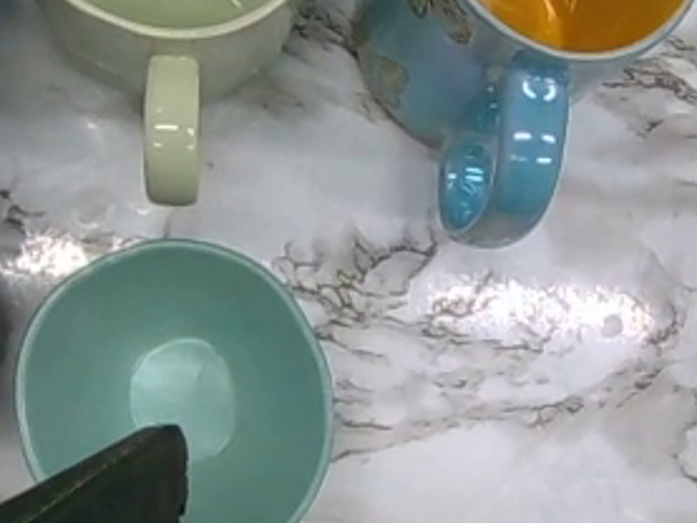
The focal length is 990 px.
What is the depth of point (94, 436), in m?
0.307
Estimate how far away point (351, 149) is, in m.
0.360
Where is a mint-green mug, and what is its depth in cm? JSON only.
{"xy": [182, 335], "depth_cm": 33.4}
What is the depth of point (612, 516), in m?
0.384
